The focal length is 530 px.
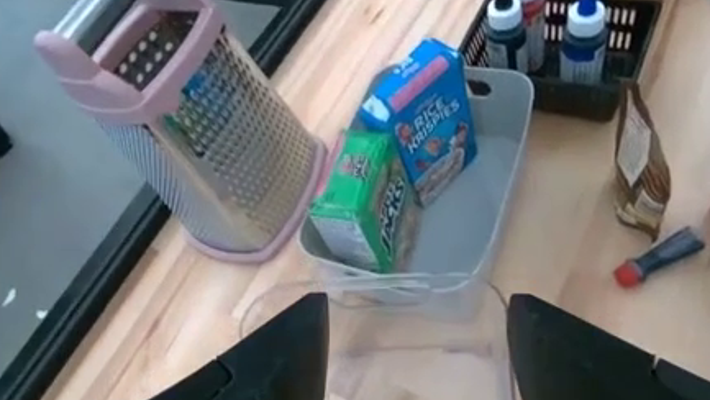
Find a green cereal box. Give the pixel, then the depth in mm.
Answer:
[361,200], 345 mm

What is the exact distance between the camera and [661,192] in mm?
343

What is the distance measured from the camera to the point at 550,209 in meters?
0.44

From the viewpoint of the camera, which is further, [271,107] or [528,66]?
[528,66]

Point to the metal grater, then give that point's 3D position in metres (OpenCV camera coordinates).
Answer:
(197, 112), at (-0.114, -0.063, 0.395)

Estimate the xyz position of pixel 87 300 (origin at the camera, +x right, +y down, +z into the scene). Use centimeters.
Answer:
(-25.3, 9.6, 50.6)

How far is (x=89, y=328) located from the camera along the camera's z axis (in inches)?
19.92

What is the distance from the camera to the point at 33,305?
1.67 metres

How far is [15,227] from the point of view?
6.202ft

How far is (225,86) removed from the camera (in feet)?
1.36

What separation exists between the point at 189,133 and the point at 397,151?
6.00 inches

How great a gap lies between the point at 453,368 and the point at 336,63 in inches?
14.68

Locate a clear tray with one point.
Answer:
[404,331]

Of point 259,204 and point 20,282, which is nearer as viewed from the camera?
point 259,204

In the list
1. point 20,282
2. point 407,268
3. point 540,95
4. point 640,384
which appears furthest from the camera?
point 20,282

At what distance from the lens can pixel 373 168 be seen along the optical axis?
0.35 m

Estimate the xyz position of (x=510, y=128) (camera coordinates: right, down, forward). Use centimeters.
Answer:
(13.9, -6.3, 47.3)

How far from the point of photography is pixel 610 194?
429 millimetres

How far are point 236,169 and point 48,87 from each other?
2.26 metres

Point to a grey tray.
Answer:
[492,200]

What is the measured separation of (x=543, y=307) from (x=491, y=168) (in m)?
0.39
